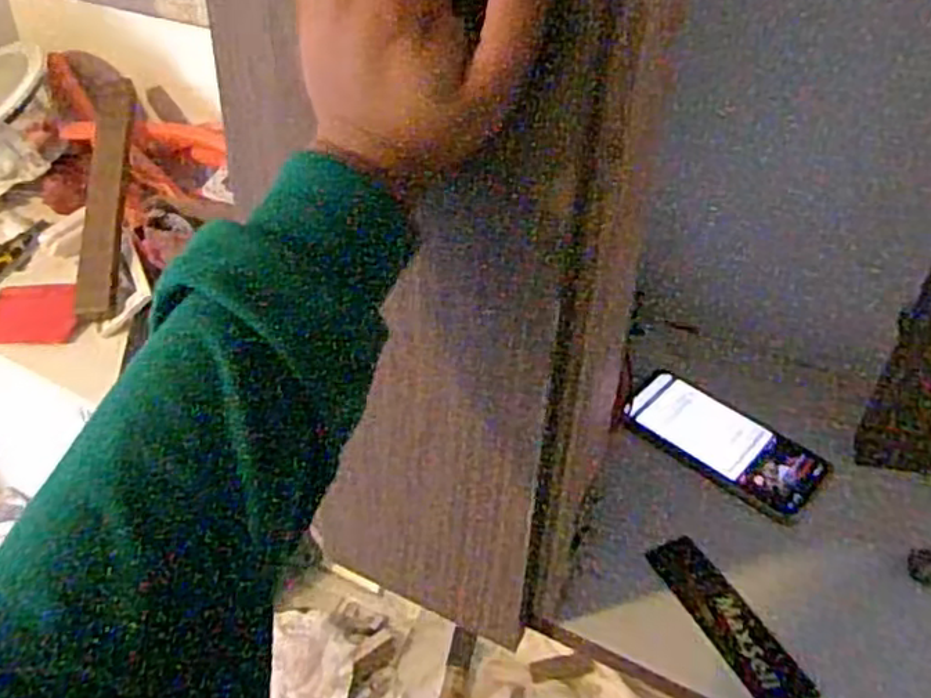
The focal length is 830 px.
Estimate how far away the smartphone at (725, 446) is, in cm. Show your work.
Edge pixels: (635, 390), (812, 498)
Actual size across the view ≈ 17.8 cm
Size in the image = √((812 − 635)² + (498 − 390)²) = 207 px
Distance from the camera = focal length × actual size / size in the image = 830 × 17.8 / 207 = 71.4 cm
